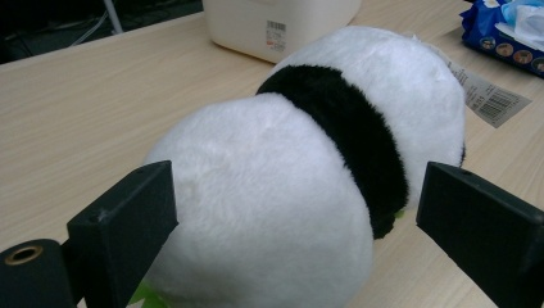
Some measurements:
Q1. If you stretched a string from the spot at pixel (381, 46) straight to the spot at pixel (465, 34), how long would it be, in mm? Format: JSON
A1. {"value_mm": 380}

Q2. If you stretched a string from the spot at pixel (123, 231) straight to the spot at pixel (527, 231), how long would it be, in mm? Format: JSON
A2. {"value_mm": 91}

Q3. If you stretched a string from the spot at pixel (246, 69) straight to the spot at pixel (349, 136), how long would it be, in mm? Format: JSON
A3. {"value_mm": 263}

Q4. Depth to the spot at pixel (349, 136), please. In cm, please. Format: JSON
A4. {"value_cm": 14.3}

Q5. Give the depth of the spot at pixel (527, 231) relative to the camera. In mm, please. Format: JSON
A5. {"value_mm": 62}

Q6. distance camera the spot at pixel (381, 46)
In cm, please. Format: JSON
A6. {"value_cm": 16.0}

